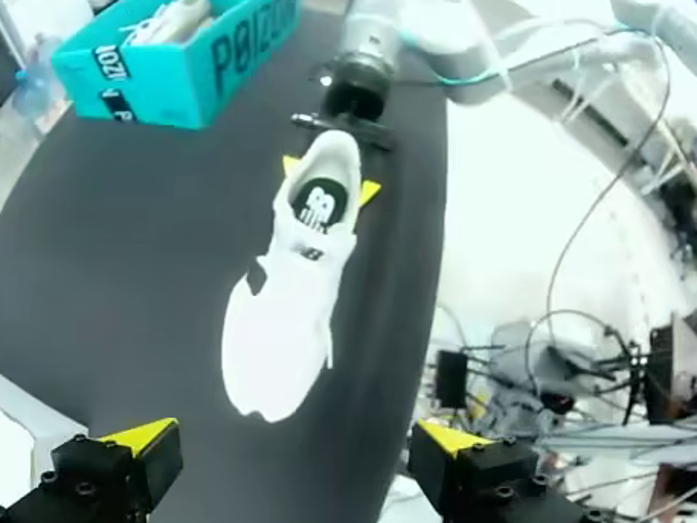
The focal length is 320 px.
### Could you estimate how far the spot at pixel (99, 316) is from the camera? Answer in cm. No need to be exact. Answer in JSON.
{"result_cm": 30}

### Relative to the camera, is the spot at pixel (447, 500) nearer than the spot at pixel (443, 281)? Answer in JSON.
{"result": true}

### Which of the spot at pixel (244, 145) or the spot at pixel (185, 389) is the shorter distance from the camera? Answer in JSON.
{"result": "spot at pixel (185, 389)"}

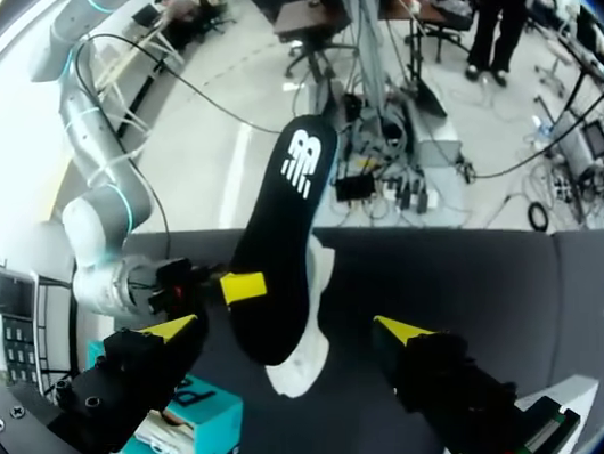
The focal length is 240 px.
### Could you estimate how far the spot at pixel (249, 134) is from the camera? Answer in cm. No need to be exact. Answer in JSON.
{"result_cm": 169}

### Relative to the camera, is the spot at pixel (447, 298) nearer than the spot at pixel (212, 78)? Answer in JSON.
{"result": true}

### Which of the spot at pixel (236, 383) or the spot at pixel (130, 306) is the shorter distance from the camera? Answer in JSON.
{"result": "spot at pixel (130, 306)"}

